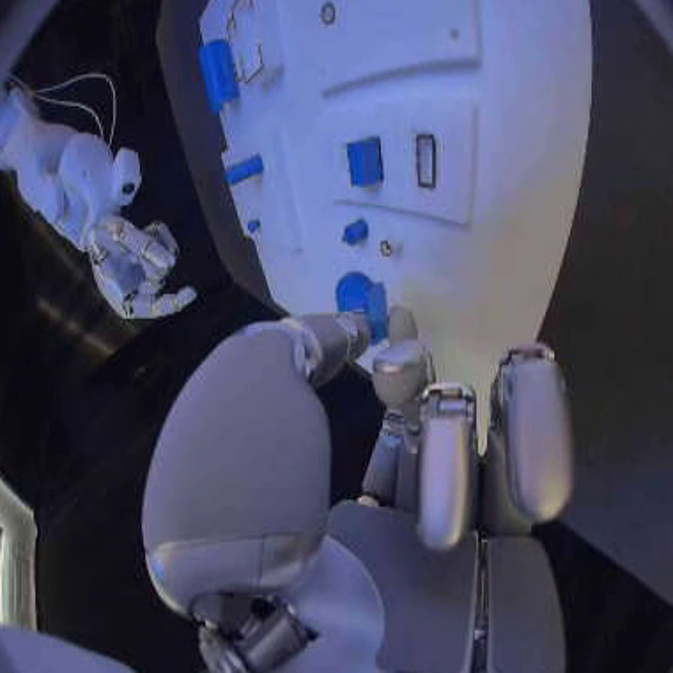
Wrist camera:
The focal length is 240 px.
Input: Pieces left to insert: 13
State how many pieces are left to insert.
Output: 13 pieces
Input: How far from the camera would you say the point at (x=355, y=293) is? I need it in inches. Leave out the unit.
Output: 8.7
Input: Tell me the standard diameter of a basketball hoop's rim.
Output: A standard basketball rim is 18 inches, or about 46 centimetres, in diameter.
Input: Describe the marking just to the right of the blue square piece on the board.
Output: It is a narrow upright rectangle with a dark outline and a paler middle.
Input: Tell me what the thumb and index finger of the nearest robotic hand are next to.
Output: They are next to a blue piece with a rounded side at the near end of the pale board.
Input: What's the depth to the spot at (x=268, y=142)? I need it in inches. Leave out the unit.
Output: 8.8
Input: In this photo, does the spot at (x=339, y=100) lie less than 4 inches from the point the shot was taken from? Yes or no?
Output: no
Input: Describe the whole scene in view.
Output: A grey robotic hand in the foreground is reaching toward a blue piece on a pale board. The board holds several other blue pieces and some dark-outlined shapes. Another robotic hand and arm, light in colour, is visible on the left against a dark background.
